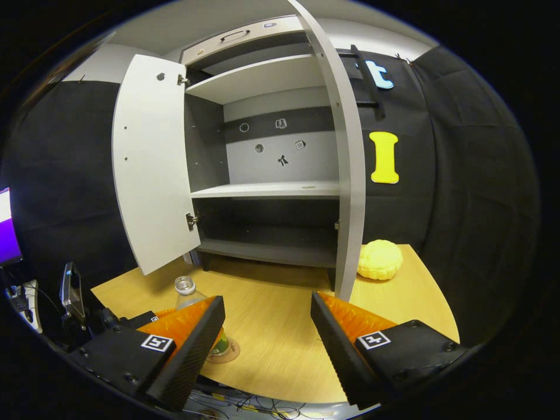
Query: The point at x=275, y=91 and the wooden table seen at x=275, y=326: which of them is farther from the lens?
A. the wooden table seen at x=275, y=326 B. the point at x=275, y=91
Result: B
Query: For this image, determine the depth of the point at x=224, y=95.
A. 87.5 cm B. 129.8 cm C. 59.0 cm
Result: C
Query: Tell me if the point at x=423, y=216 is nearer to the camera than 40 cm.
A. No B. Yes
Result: A
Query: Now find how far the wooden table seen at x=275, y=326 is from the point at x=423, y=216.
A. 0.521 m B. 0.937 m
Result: B
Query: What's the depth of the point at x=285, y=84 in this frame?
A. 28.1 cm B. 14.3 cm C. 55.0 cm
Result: C
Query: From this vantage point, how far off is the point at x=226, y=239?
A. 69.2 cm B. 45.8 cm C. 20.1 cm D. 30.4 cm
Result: A
